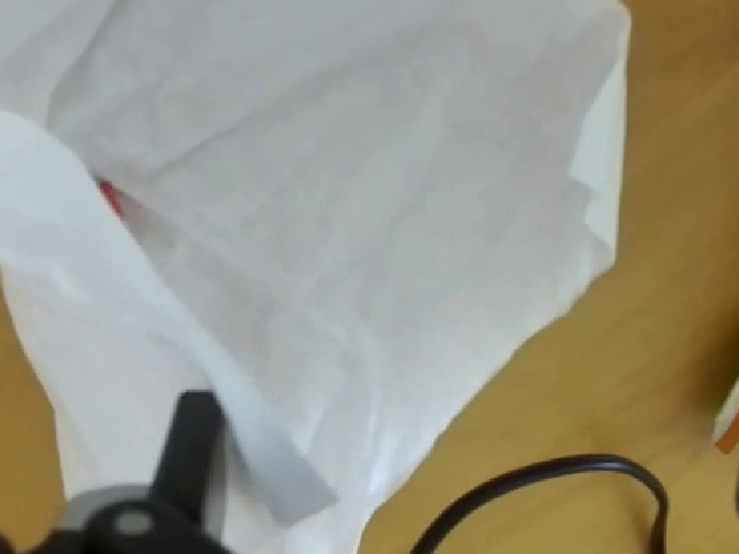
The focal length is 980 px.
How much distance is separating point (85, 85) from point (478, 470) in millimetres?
151

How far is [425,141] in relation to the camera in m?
0.231

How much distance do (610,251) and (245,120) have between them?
0.101 metres

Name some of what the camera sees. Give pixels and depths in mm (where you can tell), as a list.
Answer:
- white serviette (361, 92): 223 mm
- black cable (573, 468)
- dice (109, 196)

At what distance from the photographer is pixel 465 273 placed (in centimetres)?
24.2

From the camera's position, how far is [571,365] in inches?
10.82

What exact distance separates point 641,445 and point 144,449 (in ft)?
0.506

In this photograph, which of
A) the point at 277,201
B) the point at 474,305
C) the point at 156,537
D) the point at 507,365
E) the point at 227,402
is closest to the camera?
the point at 156,537

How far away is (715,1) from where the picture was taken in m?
0.251

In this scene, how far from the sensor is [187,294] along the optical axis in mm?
222

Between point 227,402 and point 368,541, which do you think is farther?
point 368,541

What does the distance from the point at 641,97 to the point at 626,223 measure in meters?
0.033

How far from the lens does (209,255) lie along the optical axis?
221mm

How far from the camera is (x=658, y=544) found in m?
0.308

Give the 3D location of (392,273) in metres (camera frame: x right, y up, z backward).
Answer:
(0.005, 0.001, -0.238)

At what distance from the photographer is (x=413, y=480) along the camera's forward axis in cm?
27.0

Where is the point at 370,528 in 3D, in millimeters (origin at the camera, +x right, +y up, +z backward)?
(0, -70, -269)
